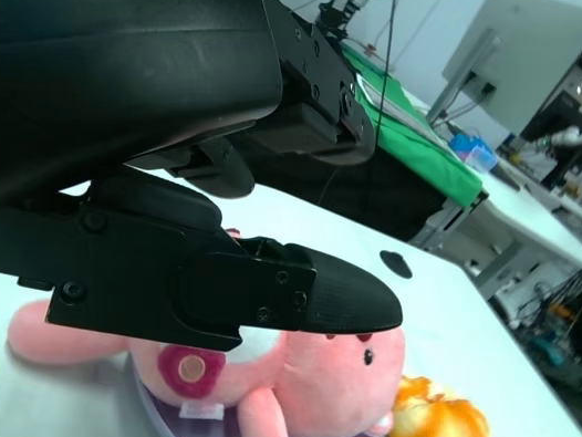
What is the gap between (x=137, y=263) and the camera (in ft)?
0.276

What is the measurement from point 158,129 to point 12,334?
245mm

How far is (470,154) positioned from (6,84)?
1419 millimetres

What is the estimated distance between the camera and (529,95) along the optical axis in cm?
127.3

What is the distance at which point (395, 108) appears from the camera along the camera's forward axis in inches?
44.98

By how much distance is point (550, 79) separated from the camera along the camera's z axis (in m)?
1.205

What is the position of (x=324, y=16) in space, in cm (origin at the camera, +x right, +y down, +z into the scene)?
(9.3, -56.3, 122.1)

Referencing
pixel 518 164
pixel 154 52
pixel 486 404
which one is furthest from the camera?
pixel 518 164

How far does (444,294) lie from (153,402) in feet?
1.724

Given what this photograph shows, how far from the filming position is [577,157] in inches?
99.58

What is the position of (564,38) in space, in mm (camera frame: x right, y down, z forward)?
(737, -486, 1176)

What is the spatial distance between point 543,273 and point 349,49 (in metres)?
1.690

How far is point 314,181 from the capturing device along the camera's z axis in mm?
954

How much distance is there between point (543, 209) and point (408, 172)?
2.627 feet

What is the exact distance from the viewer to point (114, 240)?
8.2 cm

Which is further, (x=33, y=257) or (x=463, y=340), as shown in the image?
(x=463, y=340)

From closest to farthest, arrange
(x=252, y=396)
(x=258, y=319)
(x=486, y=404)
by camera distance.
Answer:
(x=258, y=319), (x=252, y=396), (x=486, y=404)

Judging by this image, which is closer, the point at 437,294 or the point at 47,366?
the point at 47,366

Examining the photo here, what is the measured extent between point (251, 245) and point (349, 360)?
190 mm

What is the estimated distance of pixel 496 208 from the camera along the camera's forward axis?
108.9 centimetres

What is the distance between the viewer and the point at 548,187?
8.868ft

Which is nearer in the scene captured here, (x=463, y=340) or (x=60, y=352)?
(x=60, y=352)

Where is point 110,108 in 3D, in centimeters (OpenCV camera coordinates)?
(-2.6, -1.6, 6.2)
